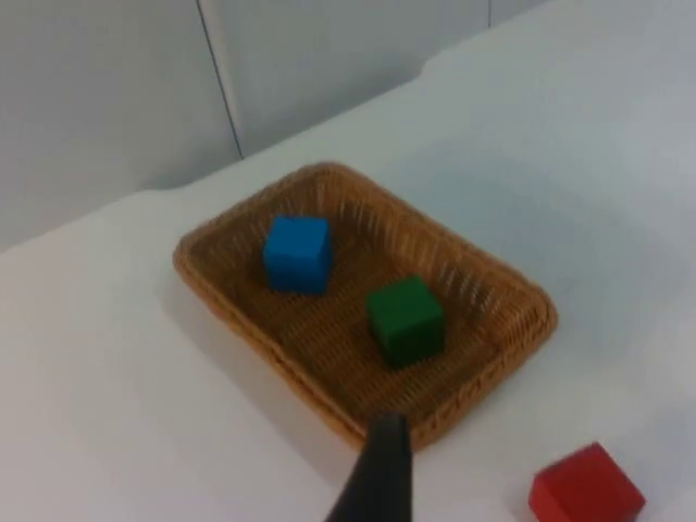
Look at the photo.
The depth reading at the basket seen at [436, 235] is 57 cm.
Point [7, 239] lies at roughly 70 cm from the camera.
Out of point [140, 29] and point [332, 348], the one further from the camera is point [140, 29].
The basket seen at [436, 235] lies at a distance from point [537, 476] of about 22 cm.
